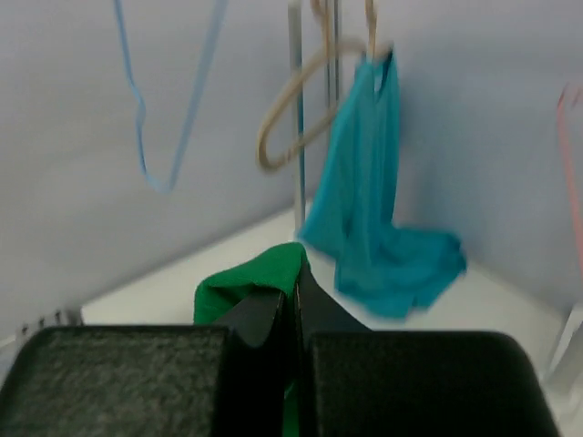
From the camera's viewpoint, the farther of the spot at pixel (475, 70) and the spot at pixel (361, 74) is the spot at pixel (475, 70).
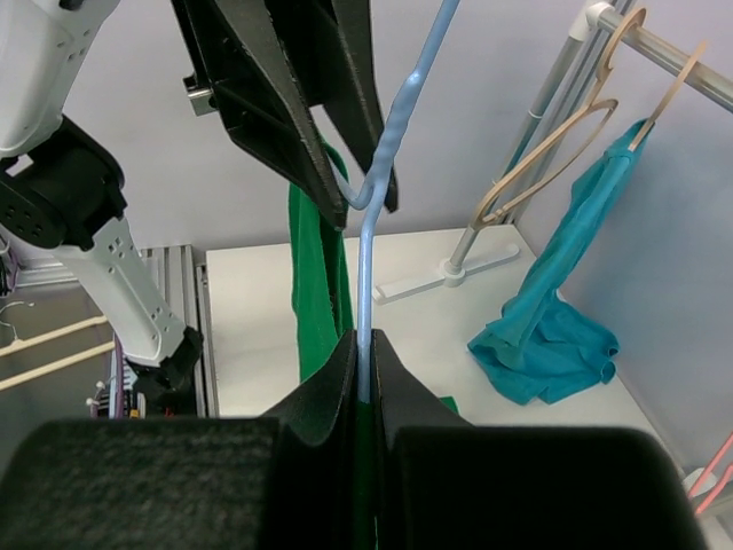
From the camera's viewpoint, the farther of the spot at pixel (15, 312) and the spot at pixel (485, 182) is the spot at pixel (485, 182).
